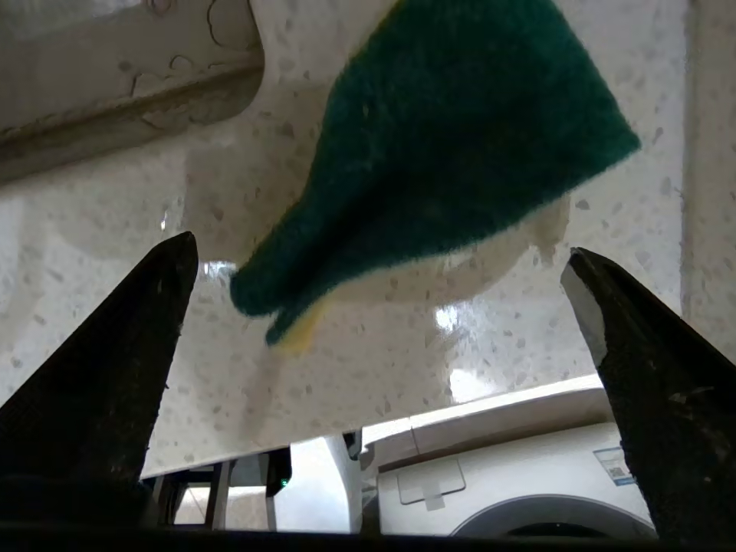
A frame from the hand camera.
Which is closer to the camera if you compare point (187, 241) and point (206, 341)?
Point (187, 241) is nearer the lens.
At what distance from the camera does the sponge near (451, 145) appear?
The depth is 4.6 in.
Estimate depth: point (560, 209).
It's about 5.3 in away.
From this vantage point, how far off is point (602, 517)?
Roughly 42.7 in.
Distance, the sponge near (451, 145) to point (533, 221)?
Roughly 1.4 in in a straight line.
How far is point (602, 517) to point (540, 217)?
Roughly 46.5 in in a straight line.
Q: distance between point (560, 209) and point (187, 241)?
They're about 3.8 in apart.
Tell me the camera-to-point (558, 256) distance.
5.5 in or so.
